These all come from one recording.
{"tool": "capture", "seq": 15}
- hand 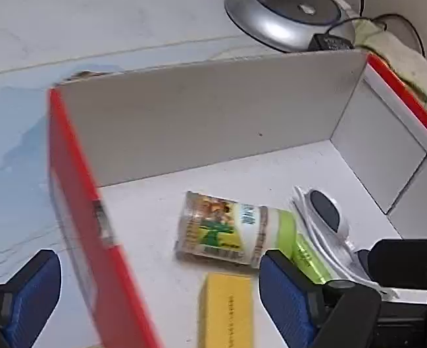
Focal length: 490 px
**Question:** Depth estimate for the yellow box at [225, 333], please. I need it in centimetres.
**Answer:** 29.0

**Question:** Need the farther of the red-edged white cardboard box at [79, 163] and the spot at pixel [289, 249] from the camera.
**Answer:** spot at pixel [289, 249]

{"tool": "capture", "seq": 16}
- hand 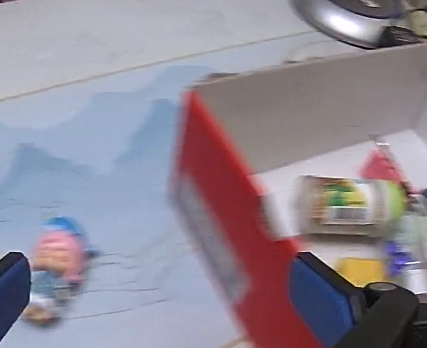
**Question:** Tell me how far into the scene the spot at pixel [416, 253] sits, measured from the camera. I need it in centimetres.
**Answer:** 34.5

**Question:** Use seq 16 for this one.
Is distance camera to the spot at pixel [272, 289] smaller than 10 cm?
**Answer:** No.

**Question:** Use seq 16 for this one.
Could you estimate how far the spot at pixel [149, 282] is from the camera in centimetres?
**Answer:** 33.3

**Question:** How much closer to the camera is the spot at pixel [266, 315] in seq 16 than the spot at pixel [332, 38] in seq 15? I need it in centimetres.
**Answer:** 27.4

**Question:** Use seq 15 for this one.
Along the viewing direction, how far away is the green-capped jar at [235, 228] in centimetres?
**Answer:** 33.3

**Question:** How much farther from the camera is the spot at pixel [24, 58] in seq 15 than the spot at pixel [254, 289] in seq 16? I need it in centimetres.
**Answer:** 17.8

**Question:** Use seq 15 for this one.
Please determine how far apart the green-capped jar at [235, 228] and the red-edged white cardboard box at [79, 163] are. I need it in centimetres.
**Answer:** 12.3

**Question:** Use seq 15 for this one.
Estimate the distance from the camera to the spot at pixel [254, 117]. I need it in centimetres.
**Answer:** 40.6

